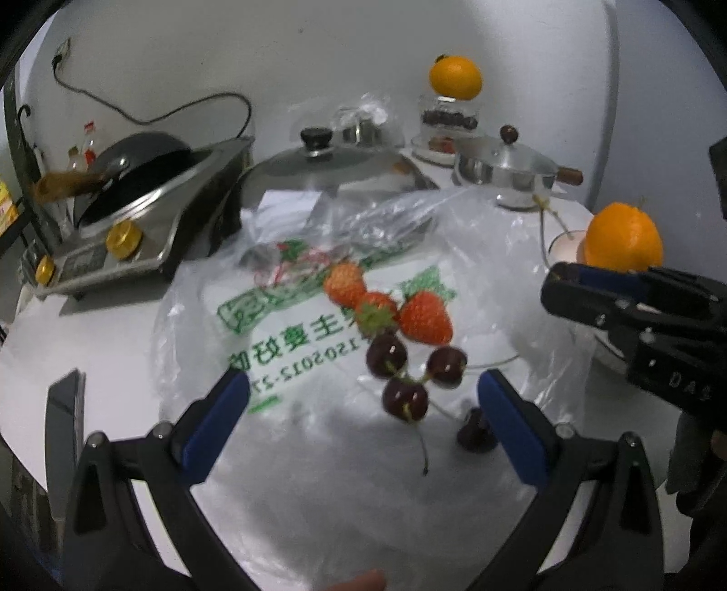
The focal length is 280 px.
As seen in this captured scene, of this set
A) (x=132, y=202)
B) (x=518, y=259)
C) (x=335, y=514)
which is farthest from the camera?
(x=132, y=202)

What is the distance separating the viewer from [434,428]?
0.487 feet

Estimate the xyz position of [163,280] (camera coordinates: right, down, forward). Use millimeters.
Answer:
(-237, -16, 272)

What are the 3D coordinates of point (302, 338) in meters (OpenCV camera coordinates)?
(-0.045, 0.033, 0.206)

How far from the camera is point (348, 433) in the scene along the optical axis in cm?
15.0

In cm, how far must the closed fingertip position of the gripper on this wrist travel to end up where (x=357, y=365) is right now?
5.8

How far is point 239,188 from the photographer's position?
31.1 centimetres

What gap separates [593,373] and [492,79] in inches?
24.87

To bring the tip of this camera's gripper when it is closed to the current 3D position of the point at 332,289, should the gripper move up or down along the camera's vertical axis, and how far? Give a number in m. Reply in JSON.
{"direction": "up", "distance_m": 0.038}

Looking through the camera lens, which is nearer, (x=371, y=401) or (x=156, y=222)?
(x=371, y=401)

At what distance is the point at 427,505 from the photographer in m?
0.11

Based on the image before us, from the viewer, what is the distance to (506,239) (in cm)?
19.6

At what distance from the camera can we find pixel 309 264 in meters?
0.22

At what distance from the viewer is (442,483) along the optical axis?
12.2cm

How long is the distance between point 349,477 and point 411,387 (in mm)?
63

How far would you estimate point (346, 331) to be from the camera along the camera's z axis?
0.685 ft

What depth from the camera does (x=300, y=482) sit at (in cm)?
12.8

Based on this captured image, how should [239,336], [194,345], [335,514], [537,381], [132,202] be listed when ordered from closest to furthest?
[335,514] < [194,345] < [537,381] < [239,336] < [132,202]

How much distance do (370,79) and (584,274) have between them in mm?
558

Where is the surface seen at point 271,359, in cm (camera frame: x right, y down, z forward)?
(-6.6, 4.8, 19.3)

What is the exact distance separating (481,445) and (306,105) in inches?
24.85

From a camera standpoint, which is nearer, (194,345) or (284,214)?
(194,345)

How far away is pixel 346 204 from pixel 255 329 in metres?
0.13

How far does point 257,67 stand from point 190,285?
1.793ft

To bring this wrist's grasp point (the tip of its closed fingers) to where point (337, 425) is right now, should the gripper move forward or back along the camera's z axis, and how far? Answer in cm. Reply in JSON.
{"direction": "forward", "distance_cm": 2.4}

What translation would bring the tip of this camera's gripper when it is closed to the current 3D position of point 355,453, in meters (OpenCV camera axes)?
(-0.004, 0.057, 0.010)
